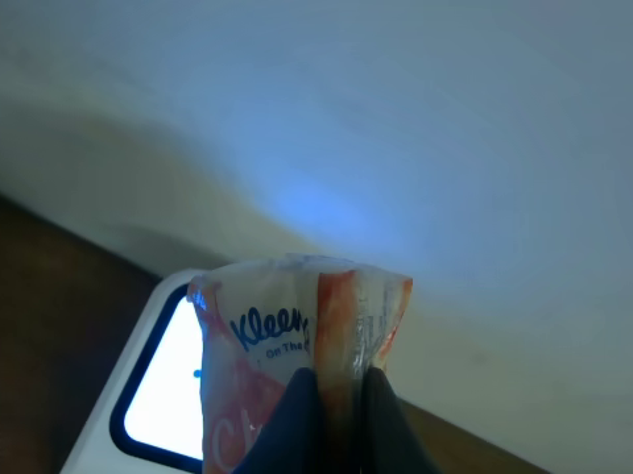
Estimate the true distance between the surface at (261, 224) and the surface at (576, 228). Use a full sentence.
As the crow flies, the surface at (261, 224) to the surface at (576, 228) is 16.8 cm.
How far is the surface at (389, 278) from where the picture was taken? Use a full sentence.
The surface at (389, 278) is at a depth of 10.5 cm.
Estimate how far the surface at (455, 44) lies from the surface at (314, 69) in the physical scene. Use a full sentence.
A straight line from the surface at (314, 69) to the surface at (455, 44) would be 5.7 cm long.
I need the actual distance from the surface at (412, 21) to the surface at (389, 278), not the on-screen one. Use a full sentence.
The surface at (389, 278) lies at a distance from the surface at (412, 21) of about 10.7 cm.
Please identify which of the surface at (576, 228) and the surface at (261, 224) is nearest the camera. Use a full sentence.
Between the surface at (261, 224) and the surface at (576, 228), the nearer to the camera turns out to be the surface at (576, 228).
